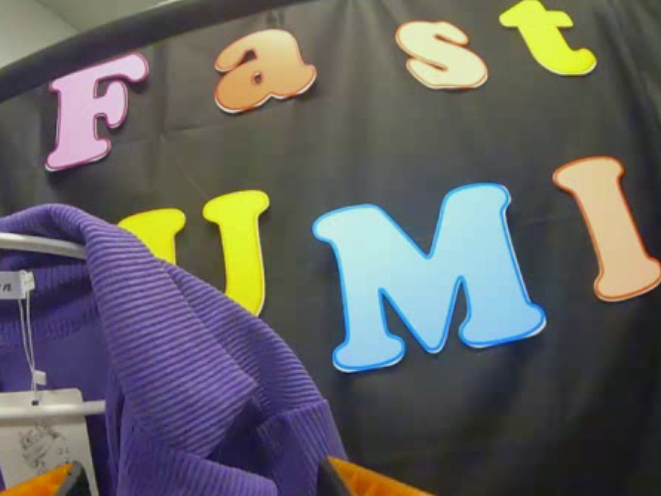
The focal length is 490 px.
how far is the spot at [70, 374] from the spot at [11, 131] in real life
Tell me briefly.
Estimated: 106.6 centimetres.
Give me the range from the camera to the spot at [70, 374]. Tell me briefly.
Roughly 20.2 centimetres.
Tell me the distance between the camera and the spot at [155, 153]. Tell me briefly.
90.8 centimetres, roughly.
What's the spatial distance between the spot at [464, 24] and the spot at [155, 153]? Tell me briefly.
roughly 78.6 centimetres
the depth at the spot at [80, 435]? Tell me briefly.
19.4 centimetres.
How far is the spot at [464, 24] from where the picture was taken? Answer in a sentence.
Its depth is about 97.6 centimetres.
